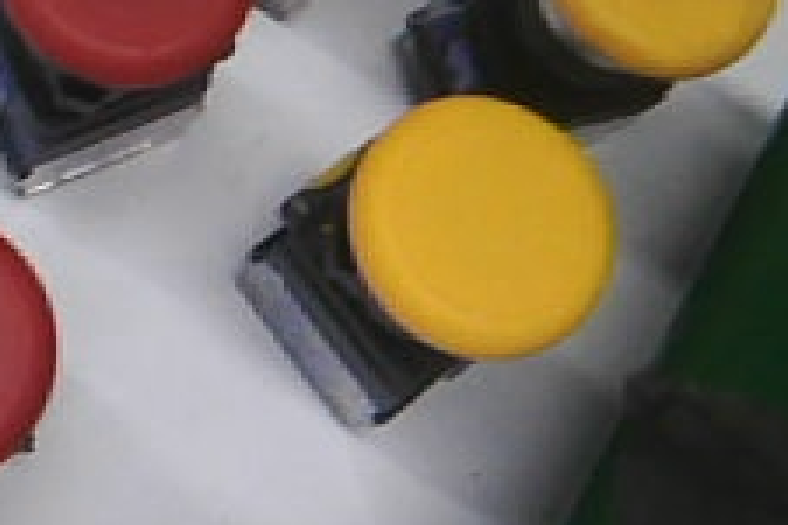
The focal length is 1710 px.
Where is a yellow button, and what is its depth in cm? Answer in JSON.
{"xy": [481, 222], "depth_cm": 24.1}
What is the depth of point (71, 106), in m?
0.266
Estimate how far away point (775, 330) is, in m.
0.251
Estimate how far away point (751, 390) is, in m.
0.247
